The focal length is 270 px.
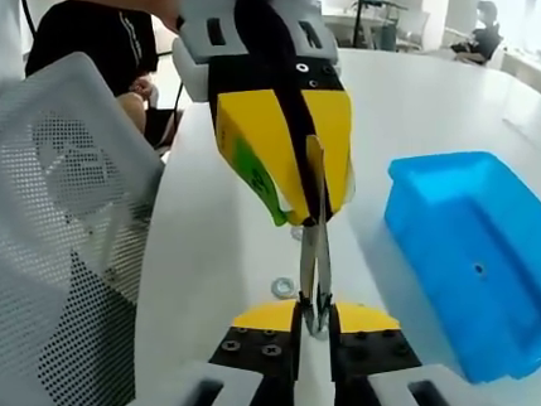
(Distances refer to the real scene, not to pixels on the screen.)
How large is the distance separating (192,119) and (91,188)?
18.9cm

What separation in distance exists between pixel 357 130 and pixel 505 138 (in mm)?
268

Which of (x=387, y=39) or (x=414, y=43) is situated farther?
(x=414, y=43)

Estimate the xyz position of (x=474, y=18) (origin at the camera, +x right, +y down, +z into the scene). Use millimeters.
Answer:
(2940, -2783, 2377)

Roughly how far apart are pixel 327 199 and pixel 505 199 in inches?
7.92

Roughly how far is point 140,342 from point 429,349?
179 millimetres

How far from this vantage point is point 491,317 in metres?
0.09

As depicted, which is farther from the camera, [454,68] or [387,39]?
[387,39]

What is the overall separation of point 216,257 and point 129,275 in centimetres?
8.3

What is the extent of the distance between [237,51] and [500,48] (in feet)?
10.75

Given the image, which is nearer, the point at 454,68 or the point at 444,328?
the point at 444,328

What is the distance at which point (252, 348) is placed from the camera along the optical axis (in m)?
0.08

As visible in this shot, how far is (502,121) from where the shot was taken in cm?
34.1

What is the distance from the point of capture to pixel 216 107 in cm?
9.0

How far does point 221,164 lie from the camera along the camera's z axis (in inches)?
10.55

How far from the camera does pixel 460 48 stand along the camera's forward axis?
4.827 ft

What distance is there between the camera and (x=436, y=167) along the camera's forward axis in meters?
0.18

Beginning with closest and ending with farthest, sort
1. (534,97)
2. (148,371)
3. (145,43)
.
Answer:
1. (148,371)
2. (534,97)
3. (145,43)

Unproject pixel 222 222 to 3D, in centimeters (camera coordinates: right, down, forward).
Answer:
(-3.9, 1.6, 21.3)

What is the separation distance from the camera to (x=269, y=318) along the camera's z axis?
0.310 feet

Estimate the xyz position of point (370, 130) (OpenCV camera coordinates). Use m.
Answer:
(0.123, -0.091, 0.309)

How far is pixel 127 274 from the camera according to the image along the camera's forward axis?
19.6cm

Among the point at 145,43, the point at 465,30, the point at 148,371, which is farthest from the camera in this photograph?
the point at 465,30
